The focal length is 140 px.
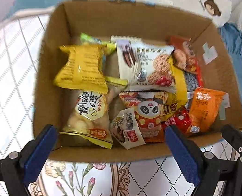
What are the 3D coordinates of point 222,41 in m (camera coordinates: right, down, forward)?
(0.236, -0.120, 0.247)

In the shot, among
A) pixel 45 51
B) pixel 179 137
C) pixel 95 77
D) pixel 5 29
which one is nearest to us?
pixel 179 137

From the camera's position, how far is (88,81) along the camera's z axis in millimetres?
214

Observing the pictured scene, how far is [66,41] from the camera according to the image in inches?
10.11

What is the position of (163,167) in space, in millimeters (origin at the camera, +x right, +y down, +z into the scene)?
(93, 151, 274)

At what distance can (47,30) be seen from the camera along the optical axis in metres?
0.172

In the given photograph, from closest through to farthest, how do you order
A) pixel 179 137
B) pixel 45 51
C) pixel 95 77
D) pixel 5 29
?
1. pixel 179 137
2. pixel 45 51
3. pixel 95 77
4. pixel 5 29

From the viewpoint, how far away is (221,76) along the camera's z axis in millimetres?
266

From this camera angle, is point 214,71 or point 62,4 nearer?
point 62,4

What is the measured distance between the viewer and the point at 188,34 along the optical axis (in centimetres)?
31.4

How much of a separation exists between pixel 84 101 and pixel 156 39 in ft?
0.788

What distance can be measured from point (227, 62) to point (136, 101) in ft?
0.738

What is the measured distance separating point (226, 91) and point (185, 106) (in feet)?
0.351

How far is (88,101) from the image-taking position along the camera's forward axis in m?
0.229

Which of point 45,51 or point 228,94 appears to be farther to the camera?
point 228,94

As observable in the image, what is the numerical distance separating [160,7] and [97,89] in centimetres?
20.1

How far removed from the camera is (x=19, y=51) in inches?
10.64

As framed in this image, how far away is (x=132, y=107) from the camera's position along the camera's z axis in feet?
0.785

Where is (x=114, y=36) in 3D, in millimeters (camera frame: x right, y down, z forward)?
(-14, -145, 316)

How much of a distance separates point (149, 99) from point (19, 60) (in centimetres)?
30.1

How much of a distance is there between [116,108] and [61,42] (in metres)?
0.159

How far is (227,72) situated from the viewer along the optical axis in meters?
0.247

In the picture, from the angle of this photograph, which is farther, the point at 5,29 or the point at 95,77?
the point at 5,29
